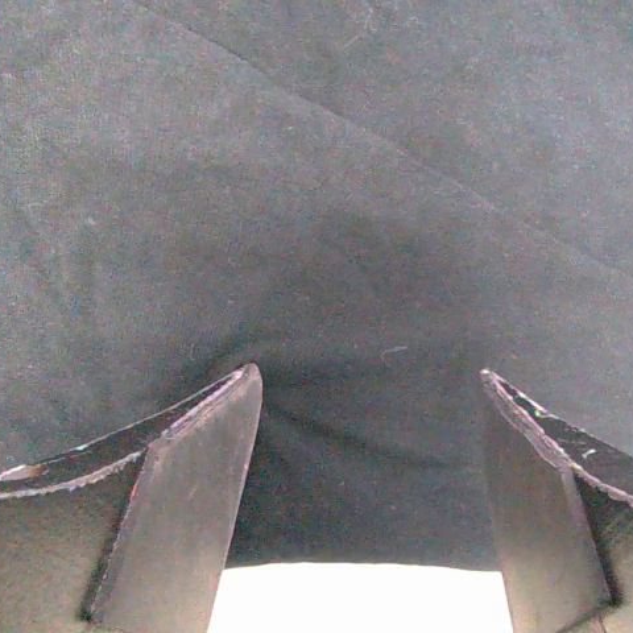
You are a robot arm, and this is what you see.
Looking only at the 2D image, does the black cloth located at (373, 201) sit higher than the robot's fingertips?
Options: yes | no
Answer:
yes
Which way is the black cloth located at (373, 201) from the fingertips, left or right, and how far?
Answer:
Right by 0.2 cm.
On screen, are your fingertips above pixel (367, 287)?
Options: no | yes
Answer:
no
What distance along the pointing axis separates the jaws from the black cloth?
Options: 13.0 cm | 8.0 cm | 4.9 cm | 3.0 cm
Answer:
4.9 cm
